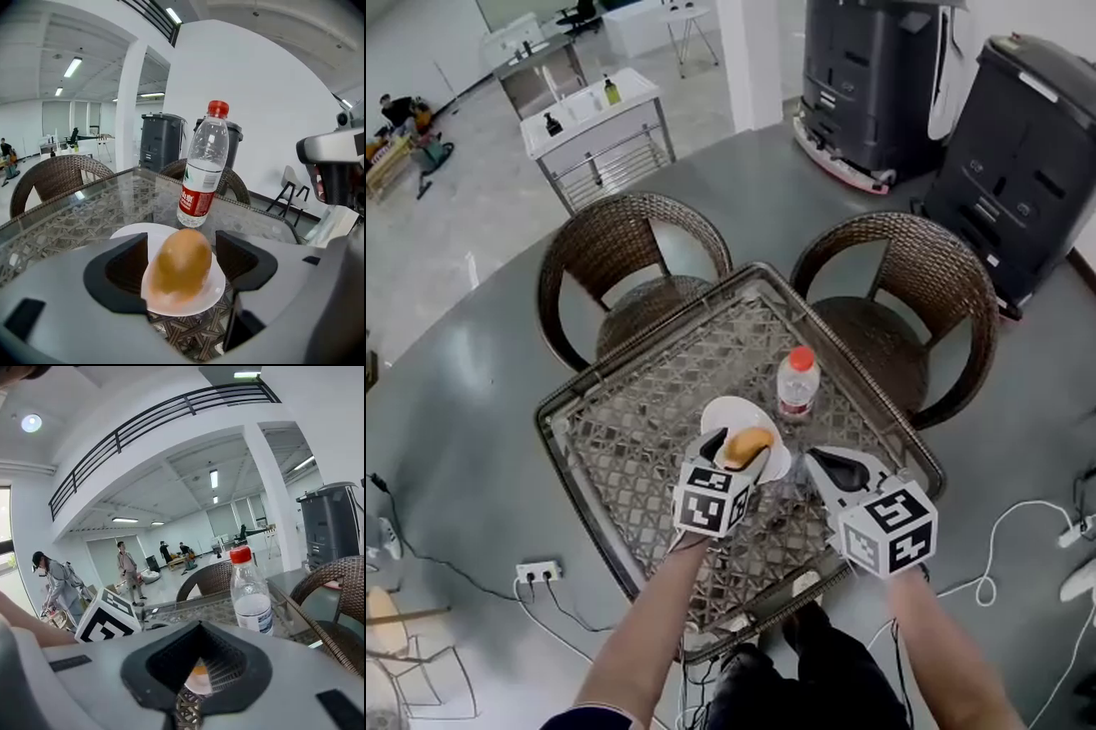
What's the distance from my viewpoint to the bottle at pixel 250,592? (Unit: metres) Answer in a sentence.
I'd say 0.15 metres.
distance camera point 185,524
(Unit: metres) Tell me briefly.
Roughly 5.18 metres from the viewpoint.
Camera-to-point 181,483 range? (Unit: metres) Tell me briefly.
Around 3.04 metres.
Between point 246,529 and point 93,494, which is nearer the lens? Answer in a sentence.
Pretty sure it's point 93,494.
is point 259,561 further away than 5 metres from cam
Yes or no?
no
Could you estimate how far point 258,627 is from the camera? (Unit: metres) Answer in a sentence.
I'd say 0.14 metres.
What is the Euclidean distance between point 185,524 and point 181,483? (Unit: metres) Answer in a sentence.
That's roughly 2.25 metres.
